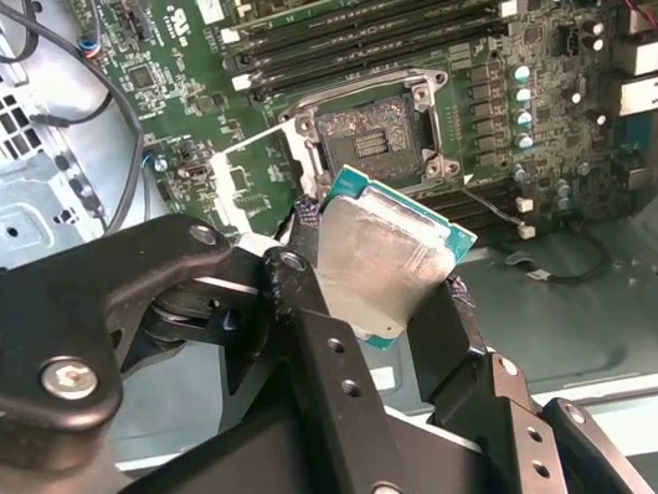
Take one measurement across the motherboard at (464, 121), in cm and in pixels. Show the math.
Physical size: about 30.4 cm
Edges: (142, 121), (649, 121)
Size in the image = 649 - 142 = 507 px
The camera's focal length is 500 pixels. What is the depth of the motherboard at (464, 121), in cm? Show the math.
Distance = focal length * physical size / size in the image = 500 * 30.4 / 507 = 30.0 cm
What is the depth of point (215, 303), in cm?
10.5
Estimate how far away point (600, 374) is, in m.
0.24
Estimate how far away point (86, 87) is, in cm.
30.2
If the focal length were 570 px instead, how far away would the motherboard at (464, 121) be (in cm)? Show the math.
Distance = focal length * physical size / size in the image = 570 * 30.4 / 507 = 34.2 cm
